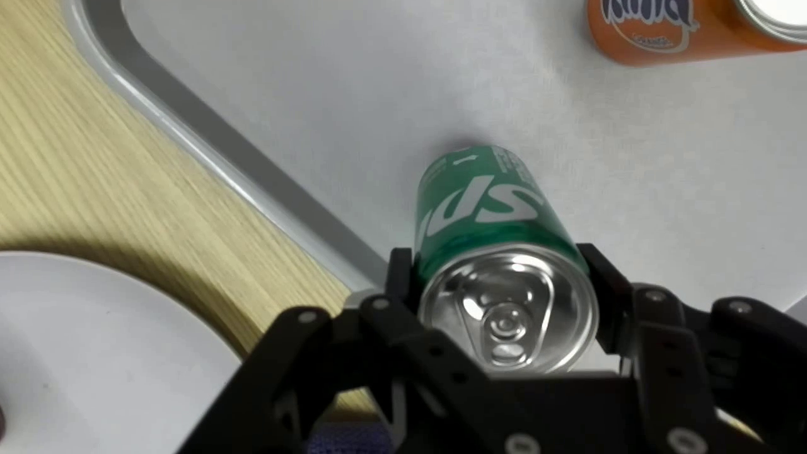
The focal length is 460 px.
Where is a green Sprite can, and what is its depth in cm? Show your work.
Location: (508, 298)
Edge pixels: (416, 264), (581, 256)
Apparent span = √((581 - 416)² + (264 - 256)²) = 165 px
Real span ≈ 5.1 cm
Distance from the camera = focal length · real span / apparent span = 460 · 5.1 / 165 = 14.2 cm
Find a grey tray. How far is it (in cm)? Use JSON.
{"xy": [315, 93], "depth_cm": 23.1}
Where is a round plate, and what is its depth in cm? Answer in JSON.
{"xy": [118, 366], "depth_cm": 27.8}
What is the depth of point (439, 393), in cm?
8.1
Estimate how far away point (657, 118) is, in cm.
23.1
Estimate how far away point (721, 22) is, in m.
0.133
